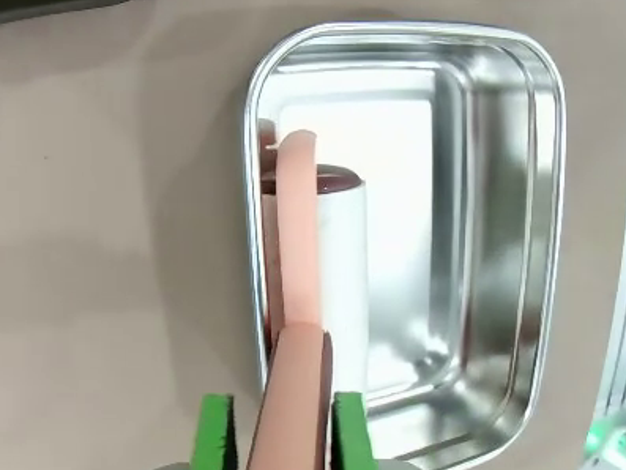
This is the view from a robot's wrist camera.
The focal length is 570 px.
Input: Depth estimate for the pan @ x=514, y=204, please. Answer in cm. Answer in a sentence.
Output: The pan @ x=514, y=204 is at a depth of 23.9 centimeters.
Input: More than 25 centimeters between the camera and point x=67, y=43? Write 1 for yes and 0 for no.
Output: 0
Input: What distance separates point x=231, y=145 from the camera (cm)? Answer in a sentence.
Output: Looking through the camera, point x=231, y=145 is about 22.4 centimeters away.
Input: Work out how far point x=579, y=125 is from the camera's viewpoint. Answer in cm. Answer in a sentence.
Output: From the lens, point x=579, y=125 is about 28.5 centimeters away.
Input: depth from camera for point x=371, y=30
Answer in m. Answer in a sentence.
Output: Point x=371, y=30 has a depth from the camera of 0.174 meters.
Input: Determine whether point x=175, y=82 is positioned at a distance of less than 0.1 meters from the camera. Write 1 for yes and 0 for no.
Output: 0
